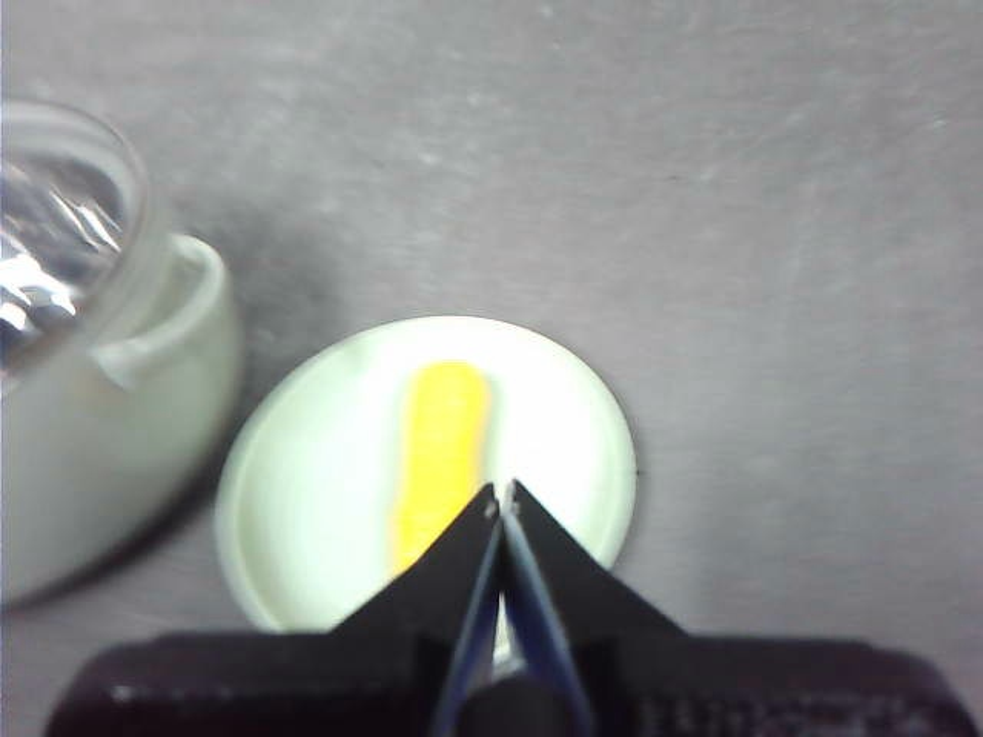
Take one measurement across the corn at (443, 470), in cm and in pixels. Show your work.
Real size ≈ 3.9 cm
Edges: (402, 466), (481, 475)
Size in the image = √((481 − 402)² + (475 − 466)²) = 80 px
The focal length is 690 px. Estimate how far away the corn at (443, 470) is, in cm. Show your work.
Depth = focal length × real size / size in the image = 690 × 3.9 / 80 = 33.6 cm
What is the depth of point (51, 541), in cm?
30.1
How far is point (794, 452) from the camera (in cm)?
36.3
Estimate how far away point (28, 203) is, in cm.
40.3
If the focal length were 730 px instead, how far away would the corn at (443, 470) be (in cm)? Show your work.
Depth = focal length × real size / size in the image = 730 × 3.9 / 80 = 35.6 cm
